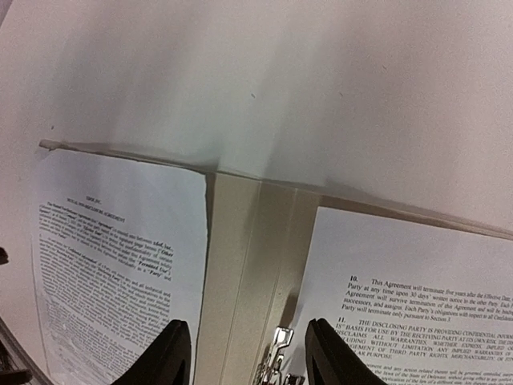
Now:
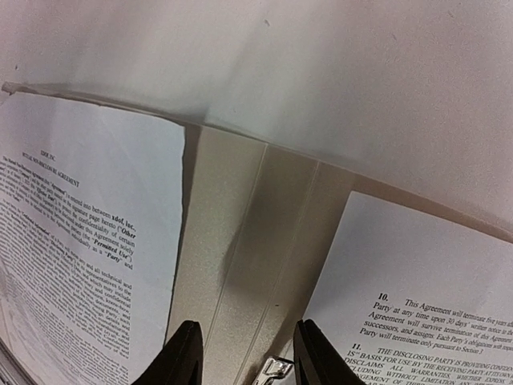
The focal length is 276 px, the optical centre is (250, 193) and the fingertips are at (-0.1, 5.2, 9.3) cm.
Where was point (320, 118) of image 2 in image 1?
[296, 159]
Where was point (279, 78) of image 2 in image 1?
[265, 135]
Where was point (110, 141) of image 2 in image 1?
[148, 187]
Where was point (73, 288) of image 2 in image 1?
[118, 304]
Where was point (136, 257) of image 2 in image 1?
[174, 270]
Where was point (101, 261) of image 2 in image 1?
[144, 278]
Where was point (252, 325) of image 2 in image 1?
[264, 311]
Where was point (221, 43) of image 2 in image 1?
[223, 112]
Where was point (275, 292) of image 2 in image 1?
[277, 284]
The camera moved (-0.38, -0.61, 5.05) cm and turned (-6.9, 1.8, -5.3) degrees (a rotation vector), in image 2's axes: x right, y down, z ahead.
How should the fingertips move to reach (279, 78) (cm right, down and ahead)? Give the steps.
Match in image 1: (265, 135)
Lens distortion: too large to triangulate
Depth by eye ~ 9.8 cm
Right of the camera ~ 1.1 cm
Down from the camera ~ -4.4 cm
From the fingertips = (right, down, depth) - fingertips = (1.1, -4.4, 9.8) - (-0.1, 5.2, 9.3) = (1.2, -9.6, 0.5) cm
Between the fingers? no
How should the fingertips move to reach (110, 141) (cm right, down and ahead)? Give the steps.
Match in image 1: (148, 187)
Lens distortion: too large to triangulate
Depth by eye ~ 12.1 cm
Right of the camera ~ -6.9 cm
Down from the camera ~ -2.5 cm
From the fingertips = (right, down, depth) - fingertips = (-6.9, -2.5, 12.1) - (-0.1, 5.2, 9.3) = (-6.8, -7.7, 2.8) cm
Between the fingers? no
